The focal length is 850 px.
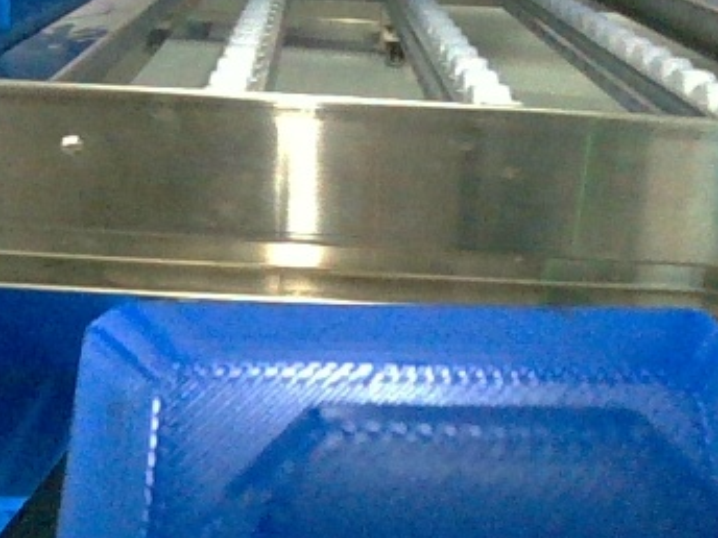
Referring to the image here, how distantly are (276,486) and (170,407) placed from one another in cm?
1.1

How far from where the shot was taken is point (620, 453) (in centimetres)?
7.4

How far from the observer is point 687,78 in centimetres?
55.5

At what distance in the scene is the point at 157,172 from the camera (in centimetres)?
35.1

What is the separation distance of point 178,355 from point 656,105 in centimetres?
55.4

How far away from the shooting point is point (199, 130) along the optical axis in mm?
344

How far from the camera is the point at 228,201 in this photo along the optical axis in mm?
360

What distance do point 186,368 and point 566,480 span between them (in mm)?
33

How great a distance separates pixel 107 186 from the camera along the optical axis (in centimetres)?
35.3

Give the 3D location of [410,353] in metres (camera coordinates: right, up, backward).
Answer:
(0.004, -0.008, -0.078)

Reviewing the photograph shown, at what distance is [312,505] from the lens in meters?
0.07

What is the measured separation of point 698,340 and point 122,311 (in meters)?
0.05

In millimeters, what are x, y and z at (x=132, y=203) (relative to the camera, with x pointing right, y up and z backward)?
(-98, 28, -358)

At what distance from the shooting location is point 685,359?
0.249 ft

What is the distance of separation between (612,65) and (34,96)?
0.47m

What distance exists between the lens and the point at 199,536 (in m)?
0.07

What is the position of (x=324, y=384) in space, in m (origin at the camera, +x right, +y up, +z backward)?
(-0.003, -0.010, -0.076)

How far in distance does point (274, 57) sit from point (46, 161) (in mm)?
253
